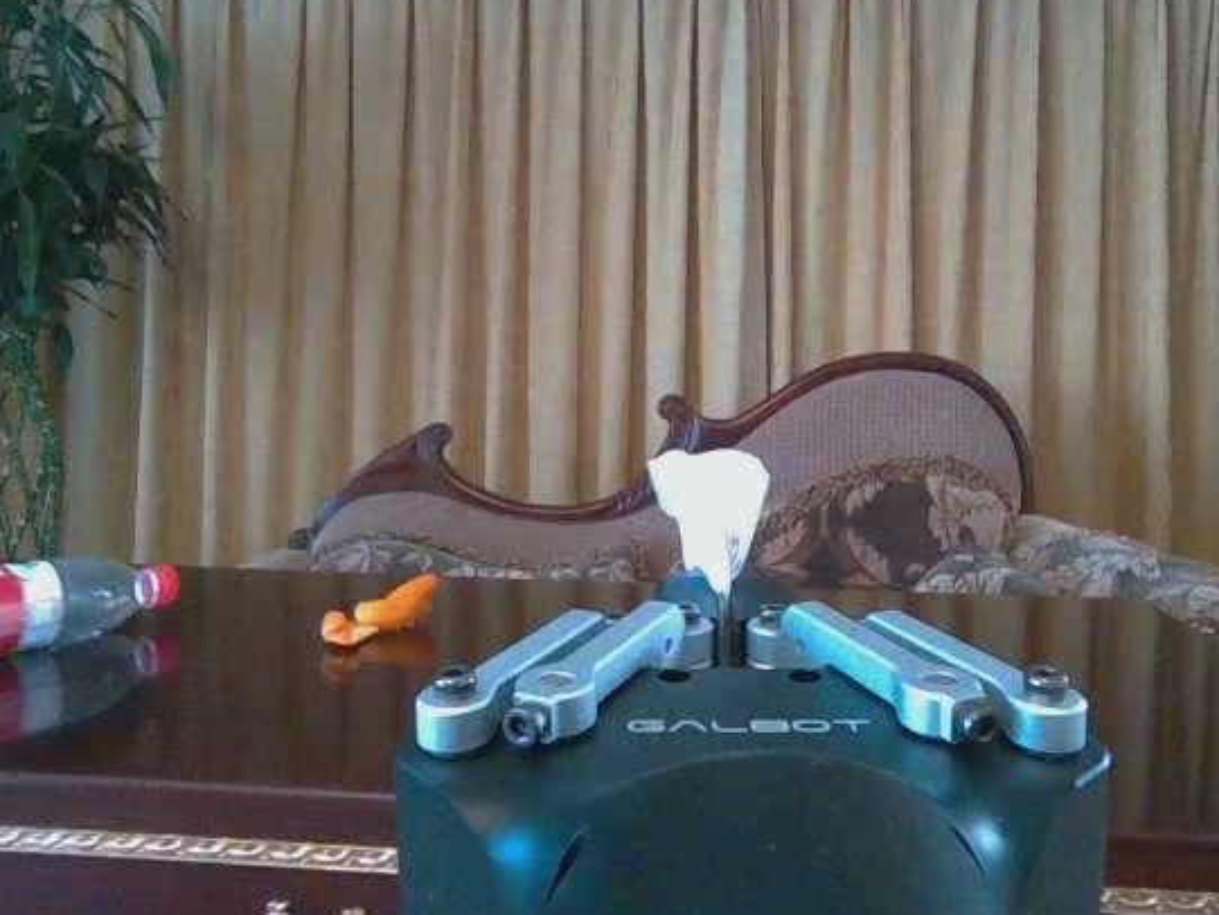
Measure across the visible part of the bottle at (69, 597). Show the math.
Real size ≈ 6.0 cm
Endpoints: (65, 557), (74, 640)
Size in pixels = √((74 - 65)² + (640 - 557)²) = 83 px
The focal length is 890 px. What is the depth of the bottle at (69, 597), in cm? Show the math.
Distance from the camera = focal length × real size / size in pixels = 890 × 6.0 / 83 = 64.3 cm
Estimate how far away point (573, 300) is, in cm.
257.2
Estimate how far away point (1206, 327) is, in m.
2.52
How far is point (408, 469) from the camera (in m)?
2.06
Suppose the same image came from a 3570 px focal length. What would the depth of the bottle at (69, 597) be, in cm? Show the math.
Distance from the camera = focal length × real size / size in pixels = 3570 × 6.0 / 83 = 258.1 cm
